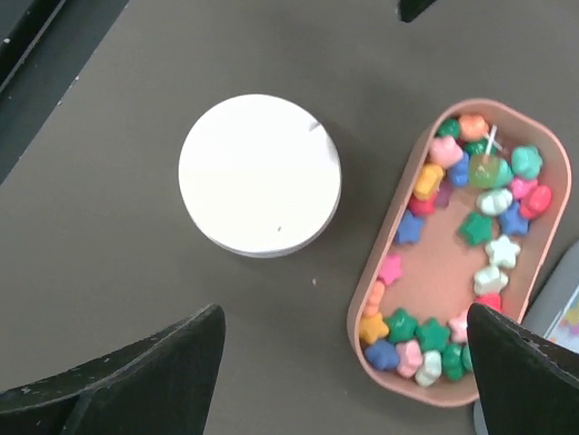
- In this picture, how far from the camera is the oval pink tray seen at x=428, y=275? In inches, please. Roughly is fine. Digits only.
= 12
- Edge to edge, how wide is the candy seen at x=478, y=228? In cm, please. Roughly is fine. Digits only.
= 2
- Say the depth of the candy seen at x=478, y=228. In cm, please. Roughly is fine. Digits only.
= 29
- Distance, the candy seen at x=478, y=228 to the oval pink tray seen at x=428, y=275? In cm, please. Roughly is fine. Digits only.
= 5
